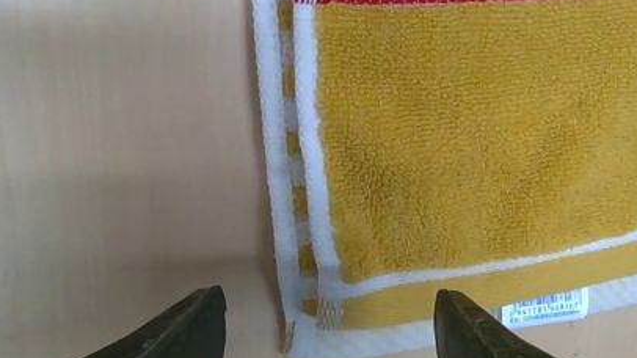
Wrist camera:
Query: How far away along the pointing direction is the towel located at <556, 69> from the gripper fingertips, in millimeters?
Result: around 67 mm
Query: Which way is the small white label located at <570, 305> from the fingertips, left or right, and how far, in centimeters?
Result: right by 8.1 cm
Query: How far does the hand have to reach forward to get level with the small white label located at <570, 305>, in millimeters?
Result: around 33 mm
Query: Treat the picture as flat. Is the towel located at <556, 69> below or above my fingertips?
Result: above
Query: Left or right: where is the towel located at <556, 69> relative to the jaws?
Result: right
